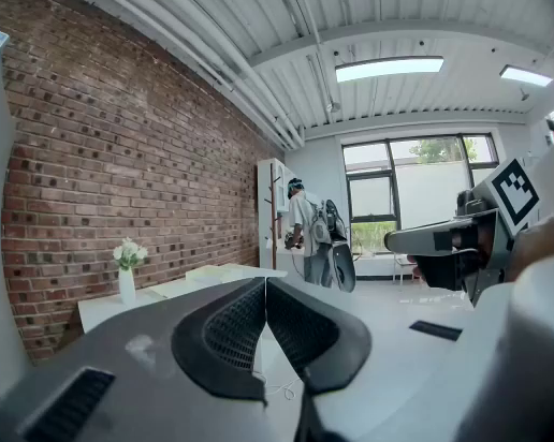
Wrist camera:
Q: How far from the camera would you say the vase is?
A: 0.59m
